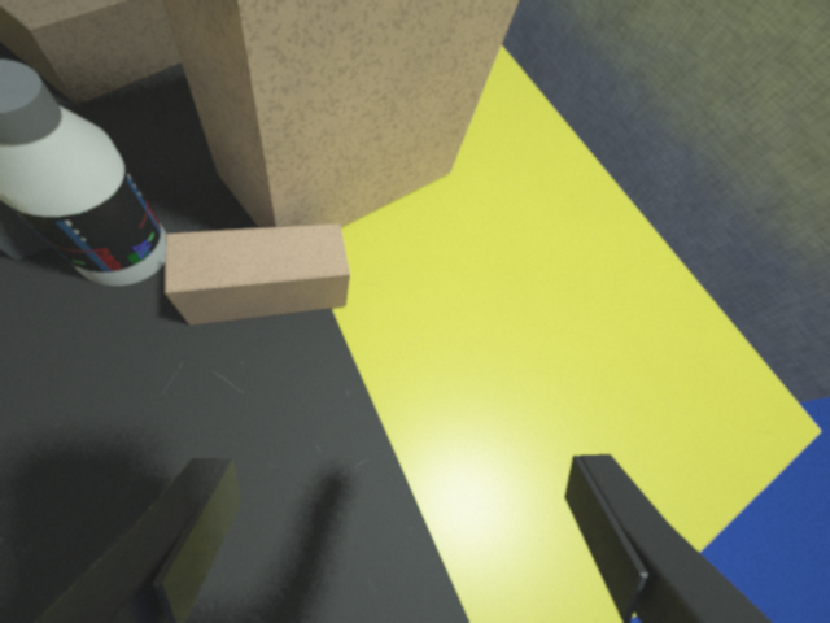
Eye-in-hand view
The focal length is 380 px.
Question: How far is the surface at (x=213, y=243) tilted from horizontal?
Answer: 0°

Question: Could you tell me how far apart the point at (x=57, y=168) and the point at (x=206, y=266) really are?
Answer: 67mm

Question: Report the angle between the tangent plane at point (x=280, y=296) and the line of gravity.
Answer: 0°

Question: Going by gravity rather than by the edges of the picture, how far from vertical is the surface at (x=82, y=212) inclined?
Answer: 1°

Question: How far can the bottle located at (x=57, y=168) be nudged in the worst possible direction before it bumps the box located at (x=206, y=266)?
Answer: 17mm

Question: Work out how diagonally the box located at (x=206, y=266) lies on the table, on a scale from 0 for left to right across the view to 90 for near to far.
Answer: 14°

